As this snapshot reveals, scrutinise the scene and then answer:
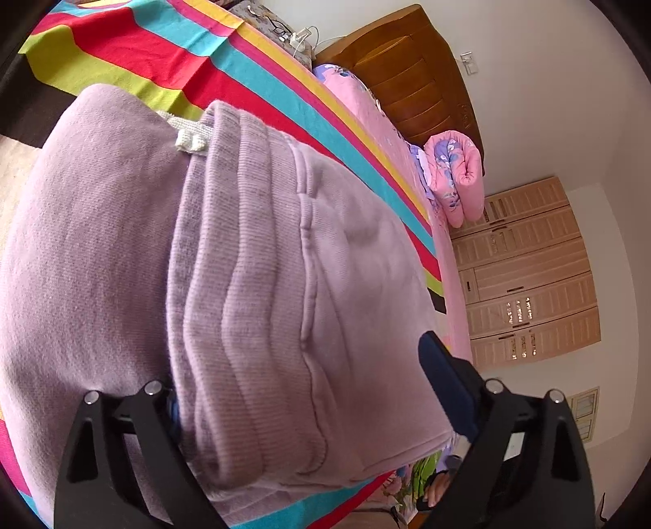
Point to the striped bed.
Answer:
[134,45]

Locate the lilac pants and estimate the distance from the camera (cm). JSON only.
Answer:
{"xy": [252, 285], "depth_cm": 9.7}

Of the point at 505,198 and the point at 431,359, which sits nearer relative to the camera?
the point at 431,359

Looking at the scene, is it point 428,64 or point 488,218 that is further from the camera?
point 488,218

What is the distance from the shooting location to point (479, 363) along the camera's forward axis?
7.249 feet

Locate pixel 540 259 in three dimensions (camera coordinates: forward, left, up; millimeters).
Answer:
(1910, -2271, 87)

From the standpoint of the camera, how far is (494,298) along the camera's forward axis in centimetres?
224.0

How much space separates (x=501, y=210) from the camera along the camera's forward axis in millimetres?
2312

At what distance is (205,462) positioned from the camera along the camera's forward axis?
0.063 meters

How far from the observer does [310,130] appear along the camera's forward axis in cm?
24.2

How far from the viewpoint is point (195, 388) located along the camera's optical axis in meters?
0.073

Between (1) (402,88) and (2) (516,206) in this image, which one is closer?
(1) (402,88)

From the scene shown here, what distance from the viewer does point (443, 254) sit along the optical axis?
1.329 meters

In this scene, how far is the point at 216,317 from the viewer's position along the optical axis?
8.6 cm

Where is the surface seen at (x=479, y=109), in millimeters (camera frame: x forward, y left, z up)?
(1363, -1190, 1207)

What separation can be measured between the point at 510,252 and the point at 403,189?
2527 mm

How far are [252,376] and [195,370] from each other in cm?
2.1

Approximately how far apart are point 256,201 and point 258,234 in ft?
0.055

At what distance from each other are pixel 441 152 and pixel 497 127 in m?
0.829
